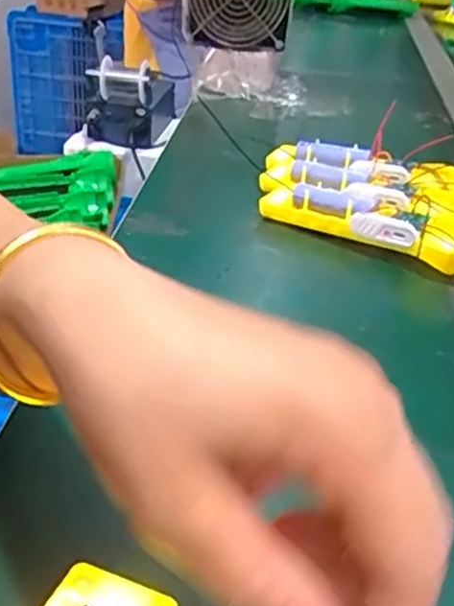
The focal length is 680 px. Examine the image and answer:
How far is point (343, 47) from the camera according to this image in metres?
1.10

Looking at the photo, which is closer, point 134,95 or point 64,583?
point 64,583

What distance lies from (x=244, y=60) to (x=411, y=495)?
70.7 cm

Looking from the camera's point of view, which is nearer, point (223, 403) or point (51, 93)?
point (223, 403)

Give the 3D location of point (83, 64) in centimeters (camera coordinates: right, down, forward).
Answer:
(-41.3, -68.1, 195.6)

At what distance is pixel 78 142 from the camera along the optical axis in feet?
3.78

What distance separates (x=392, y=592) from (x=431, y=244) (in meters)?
0.35

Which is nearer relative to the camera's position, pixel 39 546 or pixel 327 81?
pixel 39 546

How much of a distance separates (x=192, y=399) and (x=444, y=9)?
1297 millimetres

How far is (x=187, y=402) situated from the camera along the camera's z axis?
6.39 inches

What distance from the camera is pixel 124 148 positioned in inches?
42.85

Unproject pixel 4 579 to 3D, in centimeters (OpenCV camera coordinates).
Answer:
(-8.9, 11.1, 26.7)

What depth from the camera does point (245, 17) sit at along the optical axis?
0.77 meters

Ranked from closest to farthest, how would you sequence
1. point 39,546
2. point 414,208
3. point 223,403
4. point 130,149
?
point 223,403 → point 39,546 → point 414,208 → point 130,149

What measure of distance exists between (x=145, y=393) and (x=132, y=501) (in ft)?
0.09

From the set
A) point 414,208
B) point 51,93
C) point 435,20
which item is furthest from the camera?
point 51,93

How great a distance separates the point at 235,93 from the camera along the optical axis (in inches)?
31.59

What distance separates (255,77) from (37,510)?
0.62m

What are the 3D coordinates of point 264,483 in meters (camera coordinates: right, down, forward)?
(0.009, 0.044, 0.167)

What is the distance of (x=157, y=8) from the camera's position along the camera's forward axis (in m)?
1.42

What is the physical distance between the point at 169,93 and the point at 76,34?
870 mm

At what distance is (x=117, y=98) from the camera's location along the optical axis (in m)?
1.12

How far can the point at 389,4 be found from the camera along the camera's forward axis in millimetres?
1293
